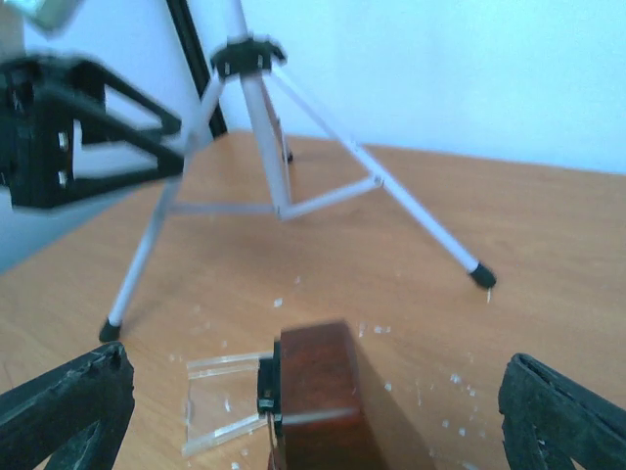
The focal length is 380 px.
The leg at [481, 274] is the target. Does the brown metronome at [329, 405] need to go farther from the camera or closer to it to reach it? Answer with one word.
Farther.
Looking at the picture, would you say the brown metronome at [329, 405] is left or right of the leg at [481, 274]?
Left.
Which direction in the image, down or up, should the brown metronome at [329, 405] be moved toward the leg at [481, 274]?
Up.
